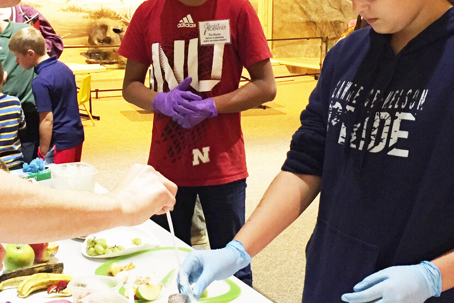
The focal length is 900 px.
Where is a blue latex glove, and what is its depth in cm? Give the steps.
Location: (212, 266)
Endpoints: (177, 283), (245, 250)
Size in the image = √((245 − 177)² + (283 − 250)²) = 76 px
Physical size ≈ 14.0 cm
Distance = focal length × physical size / size in the image = 900 × 14.0 / 76 = 165.8 cm
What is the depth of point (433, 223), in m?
1.589
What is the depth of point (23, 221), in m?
1.253
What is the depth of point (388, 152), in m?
1.635
